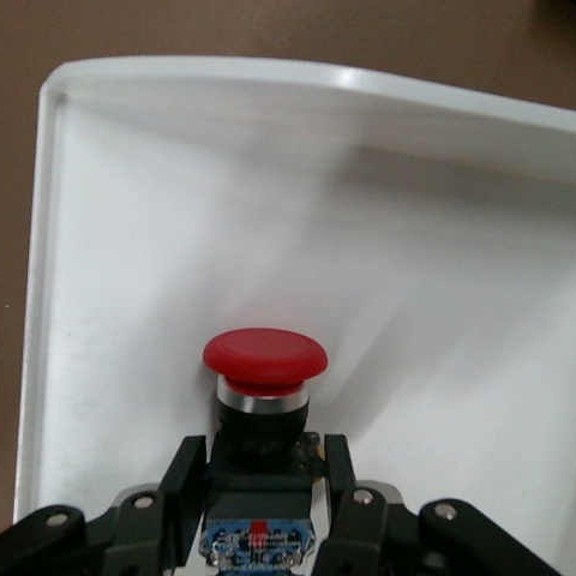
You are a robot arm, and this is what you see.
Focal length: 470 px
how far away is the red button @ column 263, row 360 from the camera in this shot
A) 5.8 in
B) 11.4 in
A
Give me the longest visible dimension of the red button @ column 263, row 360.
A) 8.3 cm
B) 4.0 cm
B
